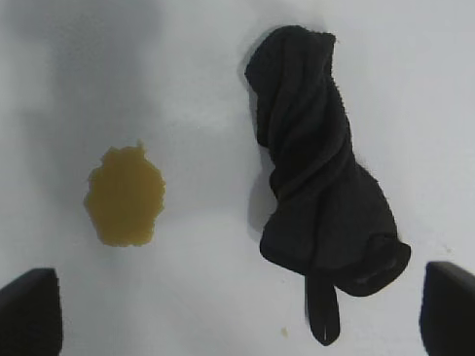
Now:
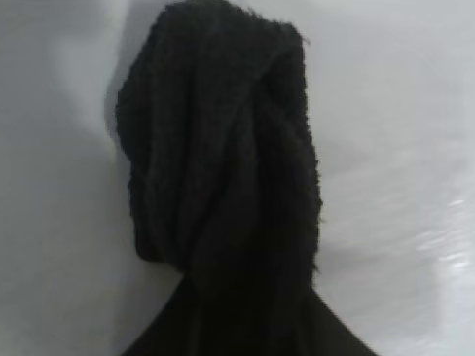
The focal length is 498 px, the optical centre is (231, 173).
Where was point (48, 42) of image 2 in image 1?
[70, 101]
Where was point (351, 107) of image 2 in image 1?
[195, 105]
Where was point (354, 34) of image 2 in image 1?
[191, 73]
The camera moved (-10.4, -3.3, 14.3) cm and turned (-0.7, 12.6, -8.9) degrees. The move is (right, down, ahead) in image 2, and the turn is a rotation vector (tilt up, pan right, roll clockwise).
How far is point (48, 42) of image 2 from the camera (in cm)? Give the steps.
Same point in image 1: (70, 101)
Lens distortion: small
Corrected for the turn = (70, 101) rotated by (0.7, -12.6, 8.9) degrees = (-47, 51)
Shift in x = -47 - 48 = -95 px
Pixels from centre = -47 - 231 = -278 px
Depth = (focal length · move right - pixels from centre · move ahead) / shift = (498 · (-10.4) - (-278) · 14.3) / (-95) = (-5179.2 - (-3975.4)) / (-95) = -1203.8 / (-95) = 12.7 cm
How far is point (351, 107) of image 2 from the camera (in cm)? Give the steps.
Same point in image 1: (195, 105)
Lens distortion: small
Corrected for the turn = (195, 105) rotated by (0.7, -12.6, 8.9) degrees = (94, 82)
Shift in x = 94 - 351 = -257 px
Pixels from centre = 94 - 231 = -137 px
Depth = (focal length · move right - pixels from centre · move ahead) / shift = (498 · (-10.4) - (-137) · 14.3) / (-257) = (-5179.2 - (-1959.1)) / (-257) = -3220.1 / (-257) = 12.5 cm
